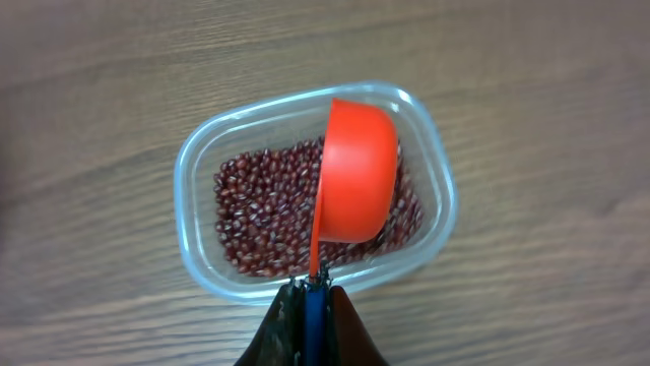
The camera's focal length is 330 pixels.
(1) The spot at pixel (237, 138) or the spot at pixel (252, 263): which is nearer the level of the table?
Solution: The spot at pixel (252, 263) is lower.
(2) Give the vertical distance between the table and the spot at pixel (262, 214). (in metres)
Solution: Its height is 0.035 m.
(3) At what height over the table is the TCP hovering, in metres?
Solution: The drop is 0.152 m.
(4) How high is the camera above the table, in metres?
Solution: It's 0.253 m up.
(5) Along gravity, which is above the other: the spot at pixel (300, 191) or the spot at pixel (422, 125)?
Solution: It's the spot at pixel (422, 125).
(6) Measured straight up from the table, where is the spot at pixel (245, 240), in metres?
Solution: Its height is 0.037 m.
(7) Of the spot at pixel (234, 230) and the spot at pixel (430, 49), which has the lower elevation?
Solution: It's the spot at pixel (430, 49).
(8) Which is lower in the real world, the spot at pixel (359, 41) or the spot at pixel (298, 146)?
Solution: It's the spot at pixel (359, 41).
